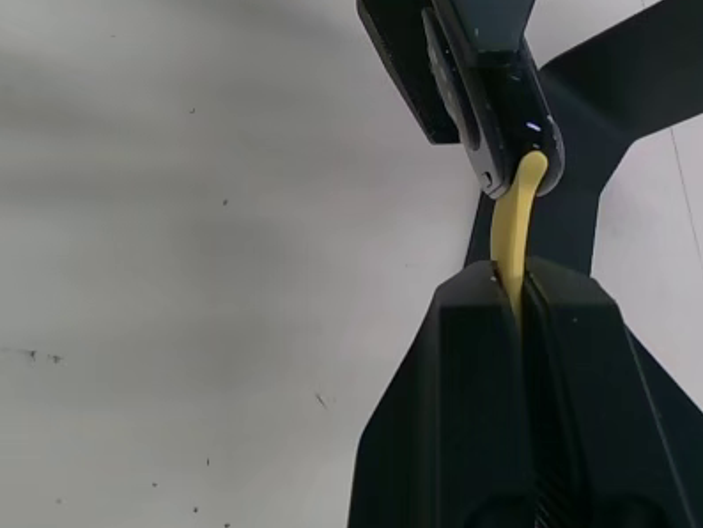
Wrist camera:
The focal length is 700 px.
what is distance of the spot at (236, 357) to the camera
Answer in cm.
17.1 centimetres or so.

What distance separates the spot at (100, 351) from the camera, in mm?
It's about 156 millimetres away.

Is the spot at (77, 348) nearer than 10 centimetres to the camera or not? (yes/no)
No

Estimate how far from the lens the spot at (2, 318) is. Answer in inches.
It's about 5.8 inches away.

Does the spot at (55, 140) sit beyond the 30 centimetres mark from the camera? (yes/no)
No

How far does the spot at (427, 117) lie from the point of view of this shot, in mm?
Around 136 millimetres.

